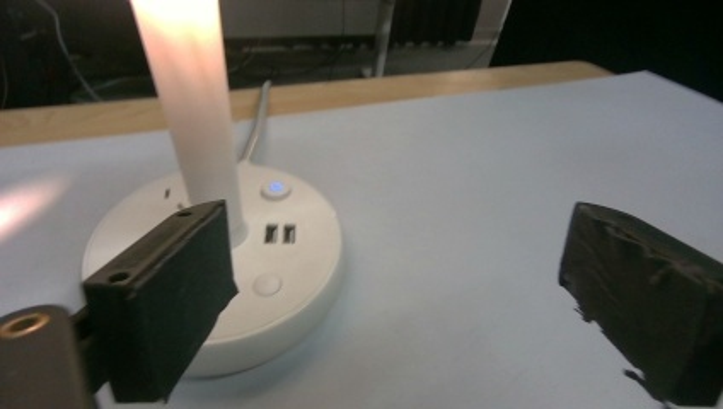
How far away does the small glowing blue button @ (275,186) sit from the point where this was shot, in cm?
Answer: About 20.4 cm
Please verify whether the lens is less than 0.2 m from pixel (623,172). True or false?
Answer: False
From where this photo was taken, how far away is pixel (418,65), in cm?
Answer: About 203.0 cm
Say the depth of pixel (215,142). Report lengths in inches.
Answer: About 5.3 in
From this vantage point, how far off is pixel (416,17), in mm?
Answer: About 2018 mm
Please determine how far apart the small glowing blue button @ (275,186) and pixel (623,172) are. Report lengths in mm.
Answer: About 301 mm
